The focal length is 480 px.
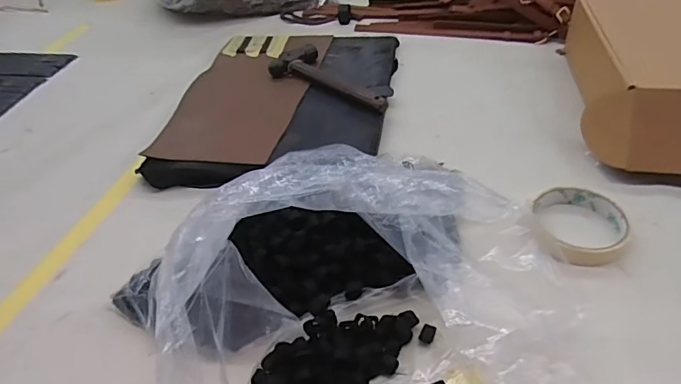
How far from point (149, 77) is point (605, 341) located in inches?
26.30

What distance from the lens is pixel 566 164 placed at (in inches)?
20.88

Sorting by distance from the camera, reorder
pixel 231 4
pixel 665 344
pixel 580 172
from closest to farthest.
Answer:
1. pixel 665 344
2. pixel 580 172
3. pixel 231 4

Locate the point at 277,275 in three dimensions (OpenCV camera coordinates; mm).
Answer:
(-52, 68, 396)

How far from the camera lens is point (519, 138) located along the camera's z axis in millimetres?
571

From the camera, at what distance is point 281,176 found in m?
0.279

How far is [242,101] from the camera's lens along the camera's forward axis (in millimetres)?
653

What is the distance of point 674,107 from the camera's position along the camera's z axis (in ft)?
1.574

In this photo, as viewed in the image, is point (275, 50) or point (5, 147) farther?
point (275, 50)

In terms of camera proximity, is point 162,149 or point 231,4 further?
point 231,4

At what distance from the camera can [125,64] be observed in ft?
2.502

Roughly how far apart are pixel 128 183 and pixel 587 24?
61.1 cm

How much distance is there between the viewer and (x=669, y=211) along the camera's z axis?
1.516ft

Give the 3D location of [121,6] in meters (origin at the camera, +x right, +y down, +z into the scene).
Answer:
(-0.439, -0.372, 0.966)

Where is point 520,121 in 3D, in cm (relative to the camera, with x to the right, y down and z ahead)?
(22.2, -8.7, 59.5)

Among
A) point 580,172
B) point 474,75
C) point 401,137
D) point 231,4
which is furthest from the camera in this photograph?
point 231,4

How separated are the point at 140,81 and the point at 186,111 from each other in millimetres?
138

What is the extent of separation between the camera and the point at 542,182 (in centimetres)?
50.6

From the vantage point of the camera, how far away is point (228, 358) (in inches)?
14.15

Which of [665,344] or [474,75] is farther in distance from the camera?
[474,75]

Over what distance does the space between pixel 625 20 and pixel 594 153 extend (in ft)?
1.185

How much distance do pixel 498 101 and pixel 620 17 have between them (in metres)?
0.300

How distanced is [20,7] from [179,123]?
0.745 m
